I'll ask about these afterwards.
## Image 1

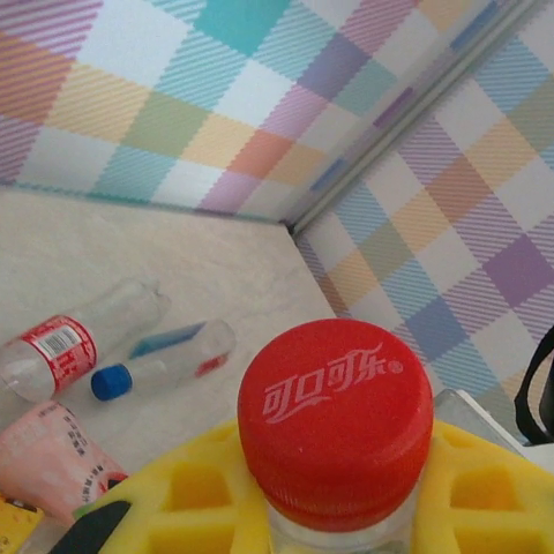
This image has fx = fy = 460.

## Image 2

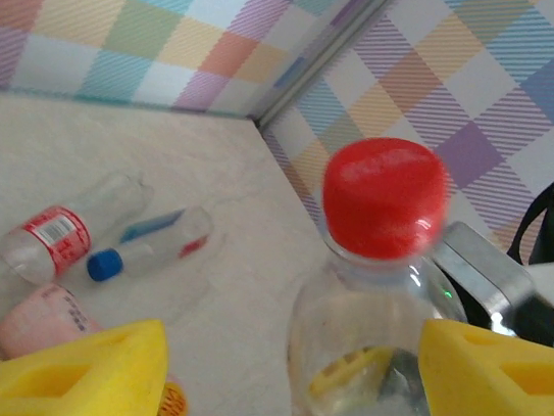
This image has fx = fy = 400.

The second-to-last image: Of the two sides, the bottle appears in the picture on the left.
